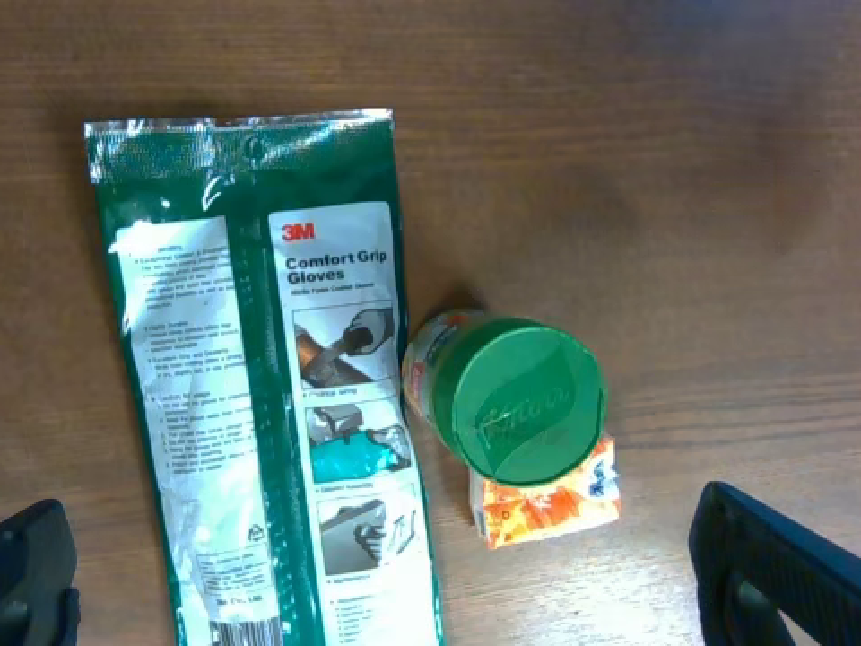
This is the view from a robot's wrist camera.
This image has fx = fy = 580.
Nudging the packet near column 250, row 205 so it sits nearer the image's vertical centre line means moving it which way, left or right?
[1] right
[2] left
1
If you listed the objects in the order a Hebrew reader scans a line, which comes first, the packet near column 250, row 205 or the green-lidded jar?
[1] the packet
[2] the green-lidded jar
2
